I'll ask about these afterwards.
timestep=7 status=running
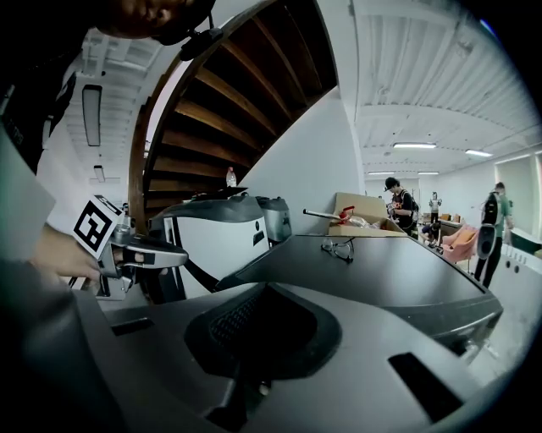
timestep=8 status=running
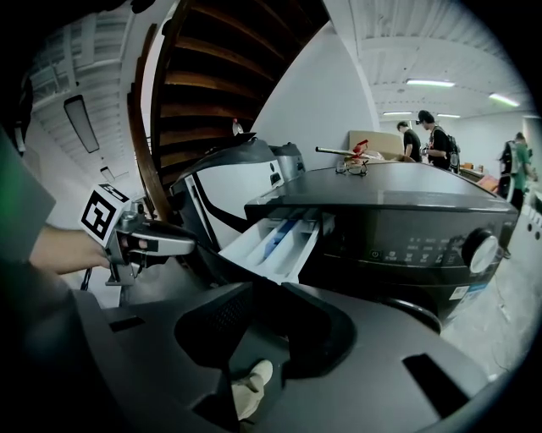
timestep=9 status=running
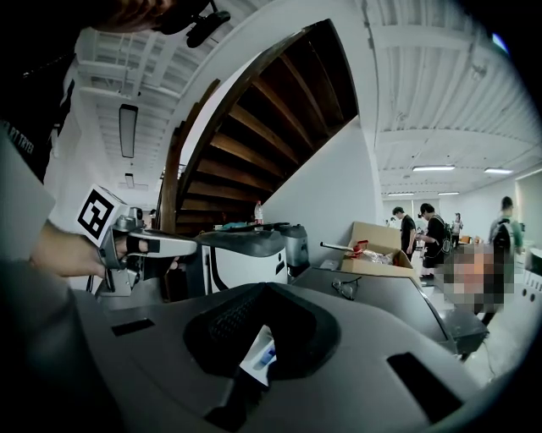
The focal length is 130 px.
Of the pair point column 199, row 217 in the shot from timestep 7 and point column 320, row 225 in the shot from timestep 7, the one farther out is point column 320, row 225 in the shot from timestep 7.
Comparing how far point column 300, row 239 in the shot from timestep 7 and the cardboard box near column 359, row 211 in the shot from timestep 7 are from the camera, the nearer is point column 300, row 239 in the shot from timestep 7.
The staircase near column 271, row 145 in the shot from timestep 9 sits 1.19 meters from the camera.
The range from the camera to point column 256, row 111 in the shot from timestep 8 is 1.39 meters.
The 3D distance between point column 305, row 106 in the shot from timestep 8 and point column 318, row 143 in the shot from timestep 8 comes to 0.47 meters.
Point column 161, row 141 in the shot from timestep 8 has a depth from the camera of 0.86 meters.
